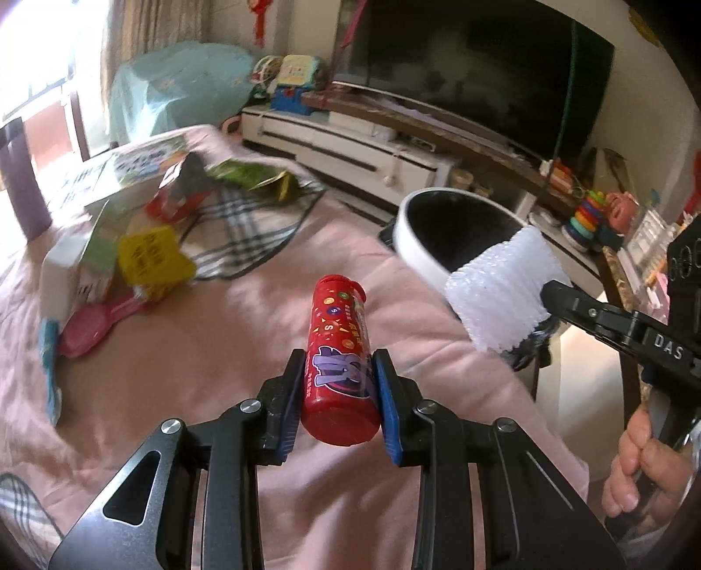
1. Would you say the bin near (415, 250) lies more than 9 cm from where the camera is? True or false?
true
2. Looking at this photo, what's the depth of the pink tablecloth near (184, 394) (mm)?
140 mm
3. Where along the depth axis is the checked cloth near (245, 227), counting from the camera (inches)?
10 in
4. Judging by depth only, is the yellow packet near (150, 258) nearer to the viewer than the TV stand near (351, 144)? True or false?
true
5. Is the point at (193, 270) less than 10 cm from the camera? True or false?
false
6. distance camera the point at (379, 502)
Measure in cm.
11 cm
